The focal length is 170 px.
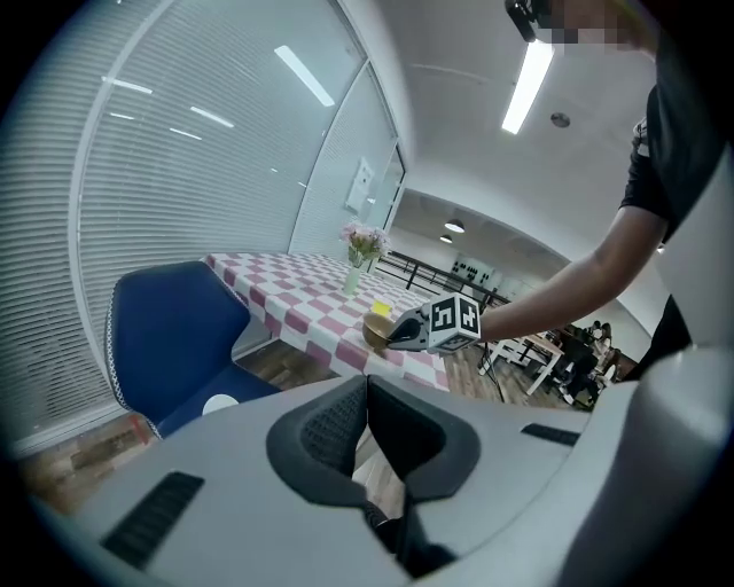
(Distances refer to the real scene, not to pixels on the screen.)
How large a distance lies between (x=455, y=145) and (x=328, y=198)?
2.923m

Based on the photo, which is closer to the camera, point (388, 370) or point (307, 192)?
point (388, 370)

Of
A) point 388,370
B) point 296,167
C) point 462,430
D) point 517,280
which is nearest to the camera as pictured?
point 462,430

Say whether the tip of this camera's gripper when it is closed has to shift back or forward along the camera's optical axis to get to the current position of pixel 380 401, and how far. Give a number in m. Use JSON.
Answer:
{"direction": "back", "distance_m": 0.019}

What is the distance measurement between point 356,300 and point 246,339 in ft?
3.094

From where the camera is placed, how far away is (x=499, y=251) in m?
3.571

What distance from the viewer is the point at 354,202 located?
5.401 ft

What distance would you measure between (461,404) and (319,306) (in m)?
0.558

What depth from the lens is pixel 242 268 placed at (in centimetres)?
61.7

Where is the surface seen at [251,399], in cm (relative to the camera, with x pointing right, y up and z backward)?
(-40.5, -37.7, -46.7)

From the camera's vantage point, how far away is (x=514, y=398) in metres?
1.644

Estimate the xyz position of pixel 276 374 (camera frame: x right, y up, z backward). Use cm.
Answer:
(-65.5, -59.7, -106.7)

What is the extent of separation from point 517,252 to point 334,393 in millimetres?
4970

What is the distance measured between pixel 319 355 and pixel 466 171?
3.535m

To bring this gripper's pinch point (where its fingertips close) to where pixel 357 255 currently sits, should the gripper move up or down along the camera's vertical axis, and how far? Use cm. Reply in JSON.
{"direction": "up", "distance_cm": 21.0}

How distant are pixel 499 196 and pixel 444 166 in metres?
1.095

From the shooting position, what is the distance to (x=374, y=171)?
171.8 centimetres

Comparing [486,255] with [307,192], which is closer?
[307,192]

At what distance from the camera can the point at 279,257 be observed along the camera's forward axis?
0.976m

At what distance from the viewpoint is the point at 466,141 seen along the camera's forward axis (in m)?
2.313

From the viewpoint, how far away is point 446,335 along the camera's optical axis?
255mm

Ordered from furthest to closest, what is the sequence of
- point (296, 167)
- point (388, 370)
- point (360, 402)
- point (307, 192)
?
point (307, 192)
point (296, 167)
point (388, 370)
point (360, 402)

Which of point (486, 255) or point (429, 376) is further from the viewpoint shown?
point (486, 255)

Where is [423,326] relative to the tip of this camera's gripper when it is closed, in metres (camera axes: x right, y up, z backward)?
(0.103, -0.020, -0.230)

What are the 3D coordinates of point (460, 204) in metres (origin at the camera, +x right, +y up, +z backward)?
(1.560, 1.473, -2.589)

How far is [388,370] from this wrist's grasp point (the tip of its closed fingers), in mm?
332

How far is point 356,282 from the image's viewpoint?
0.794 metres
